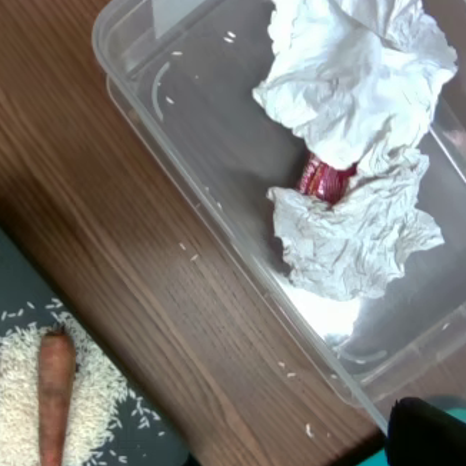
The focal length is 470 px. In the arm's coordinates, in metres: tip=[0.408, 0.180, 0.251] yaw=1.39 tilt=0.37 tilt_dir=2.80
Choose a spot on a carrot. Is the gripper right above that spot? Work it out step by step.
Carrot: pixel (57, 349)
Where the gripper would land: (146, 267)
Error right in the picture ~ -0.063 m
Error up in the picture ~ -0.055 m
Picture right, in the arm's axes = (cos(yaw), sin(yaw)) = (cos(1.39), sin(1.39)) = (0.180, 0.984)
Picture up, in the arm's axes = (-sin(yaw), cos(yaw)) = (-0.984, 0.180)
Move = error right * picture right + error up * picture up = -0.063 * (0.180, 0.984) + (-0.055) * (-0.984, 0.180) = (0.043, -0.072) m
New position = tip + move = (0.408, 0.180) + (0.043, -0.072) = (0.451, 0.108) m
Length of the move = sqrt(0.043**2 + (-0.072)**2) = 0.084 m
Lined up (within 0.02 m)? 0.084 >= 0.02, so no
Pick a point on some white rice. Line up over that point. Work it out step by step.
White rice: pixel (0, 462)
Where the gripper would land: (146, 267)
Error right in the picture ~ -0.112 m
Error up in the picture ~ -0.151 m
Picture right, in the arm's axes = (cos(yaw), sin(yaw)) = (cos(1.39), sin(1.39)) = (0.180, 0.984)
Picture up, in the arm's axes = (-sin(yaw), cos(yaw)) = (-0.984, 0.180)
Move = error right * picture right + error up * picture up = -0.112 * (0.180, 0.984) + (-0.151) * (-0.984, 0.180) = (0.128, -0.137) m
New position = tip + move = (0.408, 0.180) + (0.128, -0.137) = (0.536, 0.043) m
Length of the move = sqrt(0.128**2 + (-0.137)**2) = 0.187 m
Lined up to begin with (within 0.02 m)? 0.187 >= 0.02, so no
